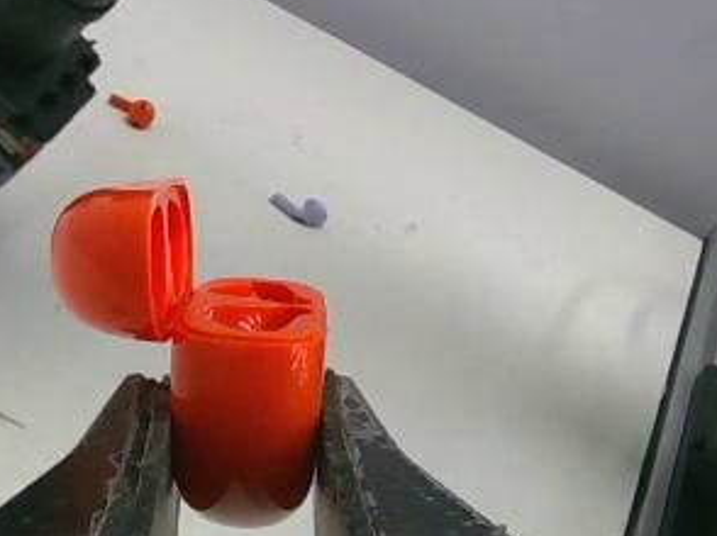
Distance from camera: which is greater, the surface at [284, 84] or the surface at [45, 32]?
The surface at [284, 84]
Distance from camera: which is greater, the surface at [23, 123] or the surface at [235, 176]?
The surface at [235, 176]
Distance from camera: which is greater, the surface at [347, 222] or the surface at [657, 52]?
The surface at [657, 52]
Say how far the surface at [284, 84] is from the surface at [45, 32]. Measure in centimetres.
33.8 cm
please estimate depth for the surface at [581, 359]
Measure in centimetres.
54.1 cm
